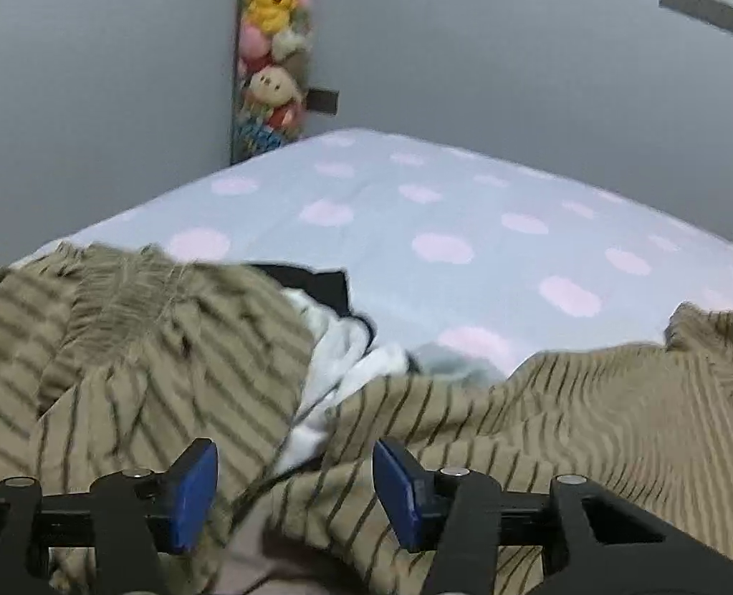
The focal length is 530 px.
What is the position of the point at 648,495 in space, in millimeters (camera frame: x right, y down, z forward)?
(174, 116, 267)

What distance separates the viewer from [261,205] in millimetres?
637

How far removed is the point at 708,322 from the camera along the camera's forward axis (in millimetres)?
470

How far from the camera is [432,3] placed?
1.53 meters

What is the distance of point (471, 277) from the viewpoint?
1.805ft

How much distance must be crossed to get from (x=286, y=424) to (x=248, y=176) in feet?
1.90

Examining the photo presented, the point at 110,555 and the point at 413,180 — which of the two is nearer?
the point at 110,555

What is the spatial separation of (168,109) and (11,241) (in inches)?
26.47

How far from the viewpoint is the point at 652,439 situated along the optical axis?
0.999 feet

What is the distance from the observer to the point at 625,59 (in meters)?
1.35

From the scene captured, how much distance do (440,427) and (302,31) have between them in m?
1.76

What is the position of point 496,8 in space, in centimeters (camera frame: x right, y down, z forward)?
(43.9, -91.2, 145.8)

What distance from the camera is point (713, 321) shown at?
18.48 inches

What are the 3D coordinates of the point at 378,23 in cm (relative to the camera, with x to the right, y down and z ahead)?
(6.5, -94.1, 163.7)

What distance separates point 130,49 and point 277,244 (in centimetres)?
112.4

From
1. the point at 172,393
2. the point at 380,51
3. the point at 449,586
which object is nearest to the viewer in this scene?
the point at 449,586

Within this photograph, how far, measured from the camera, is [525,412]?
284 mm

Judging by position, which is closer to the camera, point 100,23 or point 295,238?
point 295,238

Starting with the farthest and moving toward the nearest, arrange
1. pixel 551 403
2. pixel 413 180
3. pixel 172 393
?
pixel 413 180 > pixel 551 403 > pixel 172 393

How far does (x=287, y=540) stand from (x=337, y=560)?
0.02m

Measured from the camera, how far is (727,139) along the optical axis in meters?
1.29

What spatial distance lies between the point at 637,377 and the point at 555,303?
169mm

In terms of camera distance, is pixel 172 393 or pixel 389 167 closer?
pixel 172 393
